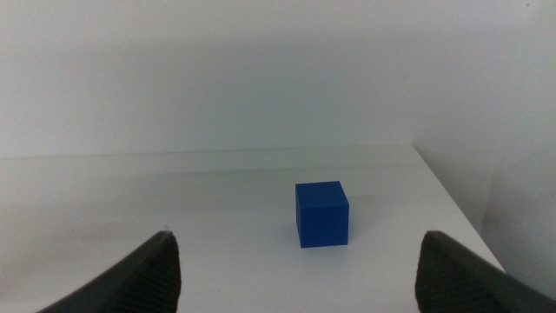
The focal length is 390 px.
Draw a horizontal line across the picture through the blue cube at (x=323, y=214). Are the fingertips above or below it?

Below

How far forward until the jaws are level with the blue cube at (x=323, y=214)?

25 cm

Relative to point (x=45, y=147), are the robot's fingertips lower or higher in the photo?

Lower

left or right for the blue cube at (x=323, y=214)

Right

